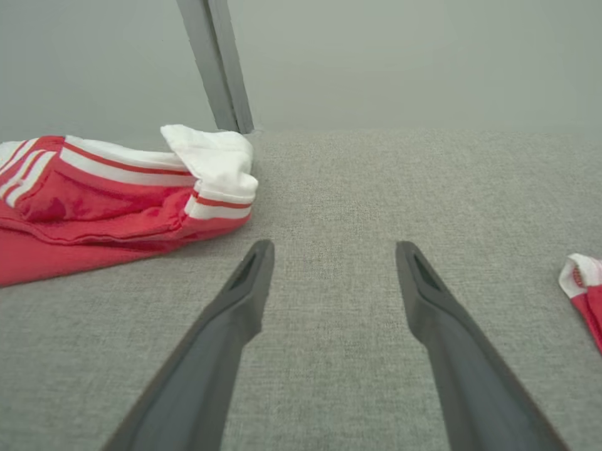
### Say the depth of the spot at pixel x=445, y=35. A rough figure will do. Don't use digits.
Forty-eight centimetres

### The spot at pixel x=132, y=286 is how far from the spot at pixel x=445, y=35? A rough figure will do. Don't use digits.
Fifty-seven centimetres

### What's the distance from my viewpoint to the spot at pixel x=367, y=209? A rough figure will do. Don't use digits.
Twenty-one centimetres

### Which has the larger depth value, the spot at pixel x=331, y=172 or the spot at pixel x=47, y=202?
The spot at pixel x=331, y=172

